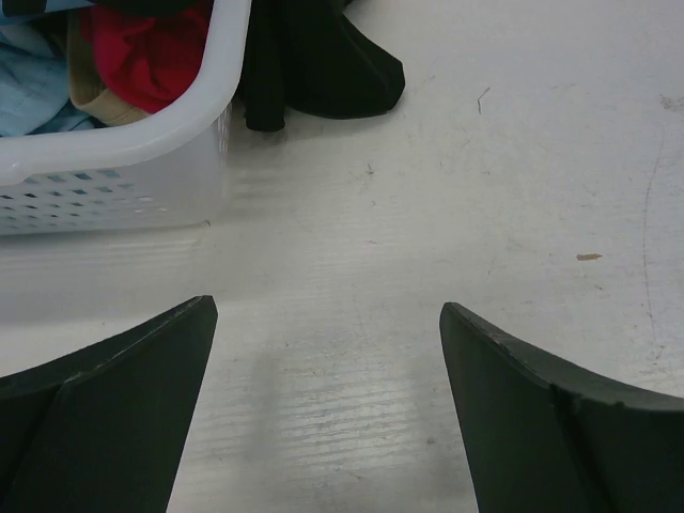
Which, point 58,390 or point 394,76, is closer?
point 58,390

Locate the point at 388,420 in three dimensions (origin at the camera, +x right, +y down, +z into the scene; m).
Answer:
(0.021, 0.070, 0.184)

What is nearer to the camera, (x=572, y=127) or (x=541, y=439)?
(x=541, y=439)

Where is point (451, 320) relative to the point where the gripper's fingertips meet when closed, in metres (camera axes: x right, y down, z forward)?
(0.041, 0.002, -0.014)

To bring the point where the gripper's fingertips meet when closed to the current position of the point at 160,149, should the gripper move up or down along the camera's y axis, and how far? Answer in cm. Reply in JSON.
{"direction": "up", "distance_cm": 5.2}

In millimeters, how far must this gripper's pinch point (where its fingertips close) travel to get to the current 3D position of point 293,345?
59

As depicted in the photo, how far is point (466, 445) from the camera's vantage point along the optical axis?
11.9cm

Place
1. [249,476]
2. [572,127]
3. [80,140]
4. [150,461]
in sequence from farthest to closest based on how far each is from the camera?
[572,127], [249,476], [80,140], [150,461]

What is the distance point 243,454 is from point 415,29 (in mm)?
293

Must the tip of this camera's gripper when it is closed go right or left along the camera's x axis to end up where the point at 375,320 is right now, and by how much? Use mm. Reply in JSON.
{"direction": "right", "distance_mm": 22}

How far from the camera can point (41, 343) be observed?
20.8 cm

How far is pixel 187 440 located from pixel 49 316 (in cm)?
10.1

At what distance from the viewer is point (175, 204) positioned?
0.201 meters

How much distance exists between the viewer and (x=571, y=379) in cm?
8.0

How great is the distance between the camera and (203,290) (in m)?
0.216

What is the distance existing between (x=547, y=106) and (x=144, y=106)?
235 mm

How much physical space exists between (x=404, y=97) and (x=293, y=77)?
76 millimetres

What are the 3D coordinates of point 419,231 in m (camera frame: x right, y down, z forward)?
(0.043, -0.016, 0.225)

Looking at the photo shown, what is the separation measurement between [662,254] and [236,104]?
0.851 ft

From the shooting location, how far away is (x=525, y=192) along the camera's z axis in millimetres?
233

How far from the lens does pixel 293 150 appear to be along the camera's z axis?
0.836 feet

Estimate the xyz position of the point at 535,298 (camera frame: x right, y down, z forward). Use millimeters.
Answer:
(96, 18, 205)

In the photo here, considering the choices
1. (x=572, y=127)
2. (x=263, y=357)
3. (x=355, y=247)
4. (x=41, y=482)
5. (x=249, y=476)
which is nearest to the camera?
(x=41, y=482)

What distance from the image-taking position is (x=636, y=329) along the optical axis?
196 millimetres

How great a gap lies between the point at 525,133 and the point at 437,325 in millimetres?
135

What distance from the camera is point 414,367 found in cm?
19.3
